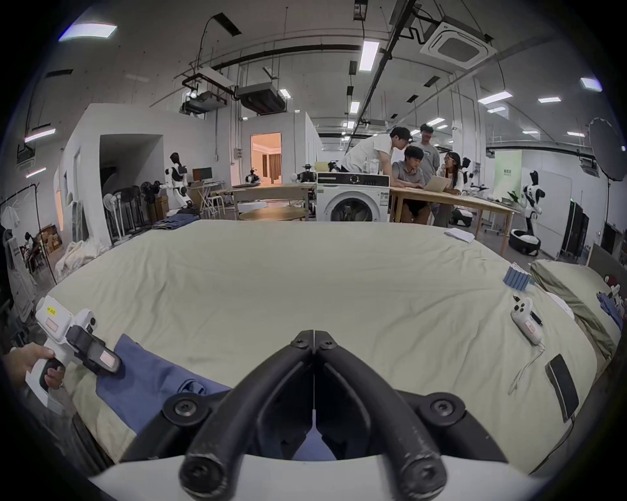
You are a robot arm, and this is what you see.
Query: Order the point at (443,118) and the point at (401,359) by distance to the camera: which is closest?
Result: point at (401,359)
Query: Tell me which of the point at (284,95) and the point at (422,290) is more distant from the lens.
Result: point at (284,95)
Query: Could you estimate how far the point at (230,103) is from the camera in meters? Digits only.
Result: 4.41
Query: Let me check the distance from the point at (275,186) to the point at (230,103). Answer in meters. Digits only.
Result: 5.69
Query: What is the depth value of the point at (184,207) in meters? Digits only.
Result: 3.13
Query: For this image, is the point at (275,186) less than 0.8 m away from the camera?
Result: No.
